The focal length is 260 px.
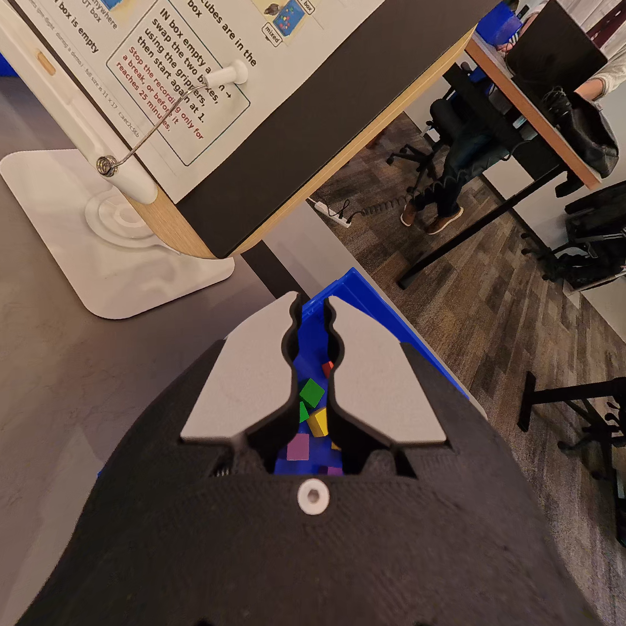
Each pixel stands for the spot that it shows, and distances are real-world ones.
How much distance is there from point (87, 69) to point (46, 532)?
0.32 metres

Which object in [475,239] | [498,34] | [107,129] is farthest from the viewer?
[475,239]

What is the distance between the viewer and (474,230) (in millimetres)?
1581

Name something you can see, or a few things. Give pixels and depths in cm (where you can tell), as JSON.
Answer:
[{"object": "printed sheet", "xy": [203, 67]}, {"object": "yellow cube", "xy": [318, 422], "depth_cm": 29.3}, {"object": "green cube", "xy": [311, 393], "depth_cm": 30.7}, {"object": "grey table", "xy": [51, 372], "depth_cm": 23.2}, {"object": "purple cube", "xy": [298, 447]}, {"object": "red cube", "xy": [328, 367]}]

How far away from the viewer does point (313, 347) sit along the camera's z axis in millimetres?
361

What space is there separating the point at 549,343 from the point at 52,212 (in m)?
3.44

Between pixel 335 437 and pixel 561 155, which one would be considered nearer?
pixel 335 437

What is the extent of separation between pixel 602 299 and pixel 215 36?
520.4cm

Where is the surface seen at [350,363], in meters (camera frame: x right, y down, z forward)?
(0.012, 0.016, 0.086)

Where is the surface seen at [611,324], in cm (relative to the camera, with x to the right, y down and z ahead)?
(411.0, 15.9, 361.2)

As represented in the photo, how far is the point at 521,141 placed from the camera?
1.05m

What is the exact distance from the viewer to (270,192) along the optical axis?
0.15 meters

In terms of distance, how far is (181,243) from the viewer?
164mm

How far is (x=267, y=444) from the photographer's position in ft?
0.23

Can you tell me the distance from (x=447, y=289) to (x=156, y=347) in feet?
7.29

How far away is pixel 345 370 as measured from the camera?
8.3cm

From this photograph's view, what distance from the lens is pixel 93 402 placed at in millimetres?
236
